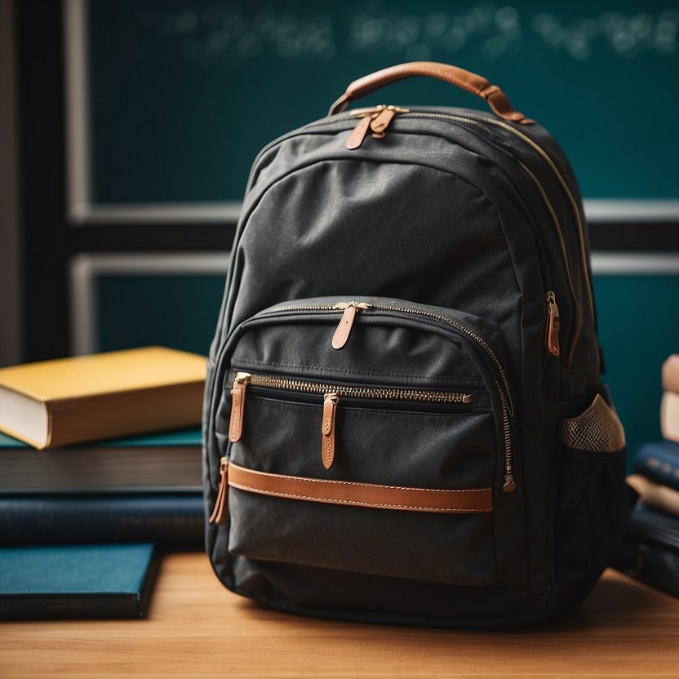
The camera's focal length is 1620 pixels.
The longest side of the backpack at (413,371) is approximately 0.45 meters.
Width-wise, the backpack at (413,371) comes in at 0.32 meters.
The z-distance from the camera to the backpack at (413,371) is 1.29 meters.
